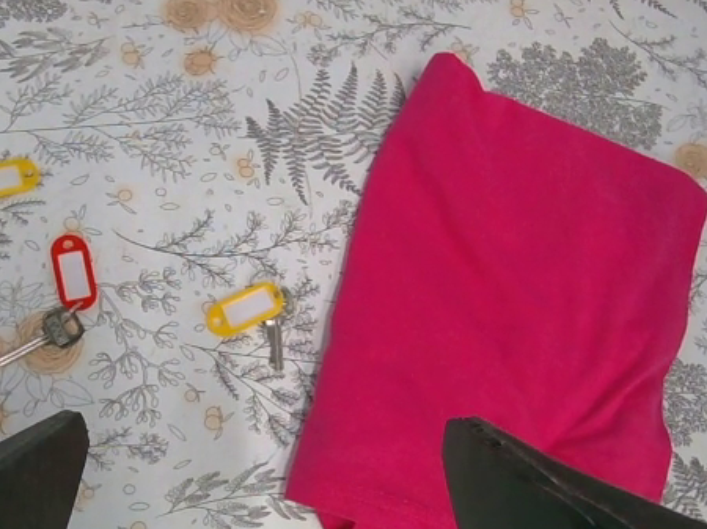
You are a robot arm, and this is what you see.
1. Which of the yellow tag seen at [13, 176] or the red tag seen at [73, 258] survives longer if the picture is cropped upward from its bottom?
the yellow tag
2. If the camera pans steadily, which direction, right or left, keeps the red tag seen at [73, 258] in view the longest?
left
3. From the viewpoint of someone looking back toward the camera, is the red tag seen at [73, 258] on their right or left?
right
